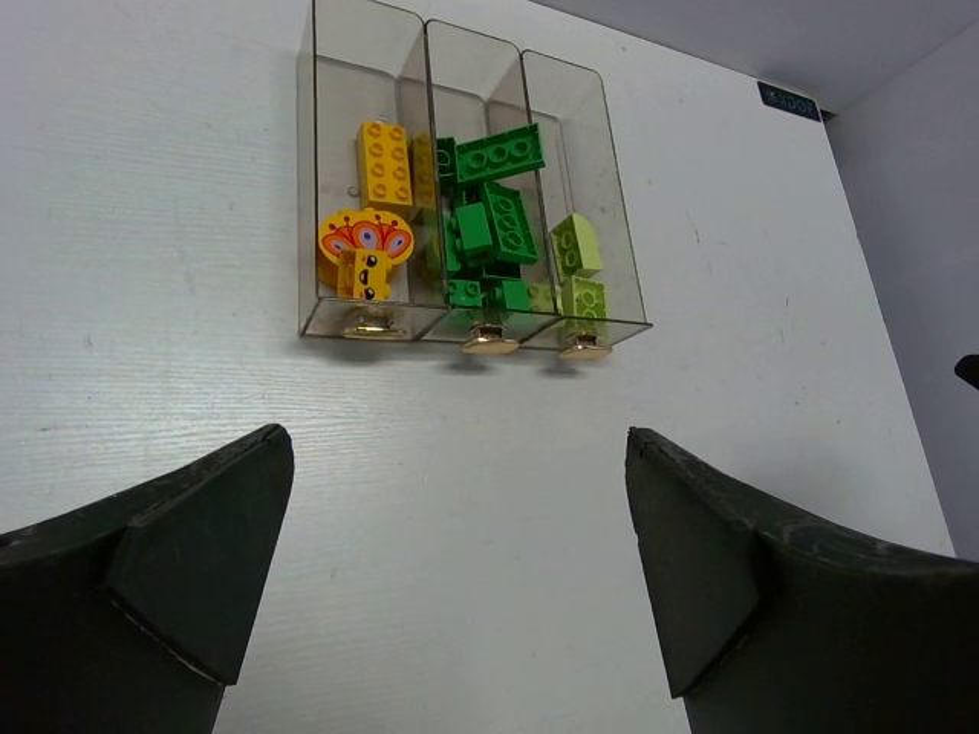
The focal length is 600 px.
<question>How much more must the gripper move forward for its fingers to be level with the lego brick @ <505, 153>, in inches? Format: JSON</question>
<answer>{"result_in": 12.2}</answer>
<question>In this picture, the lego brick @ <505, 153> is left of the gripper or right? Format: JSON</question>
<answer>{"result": "right"}</answer>
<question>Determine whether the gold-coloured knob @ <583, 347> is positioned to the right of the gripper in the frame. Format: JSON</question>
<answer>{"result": true}</answer>
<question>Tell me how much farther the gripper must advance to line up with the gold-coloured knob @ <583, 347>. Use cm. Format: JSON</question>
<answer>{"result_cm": 20.2}</answer>
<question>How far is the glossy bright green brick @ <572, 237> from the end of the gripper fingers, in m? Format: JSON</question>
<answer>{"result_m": 0.360}</answer>
